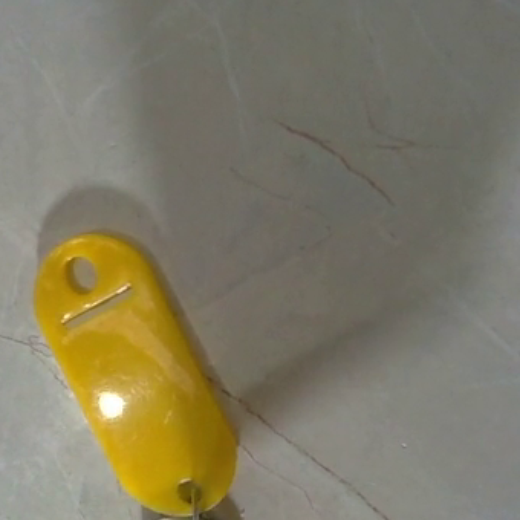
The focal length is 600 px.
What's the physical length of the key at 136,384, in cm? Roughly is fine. 4 cm
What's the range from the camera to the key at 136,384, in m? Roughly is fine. 0.10 m
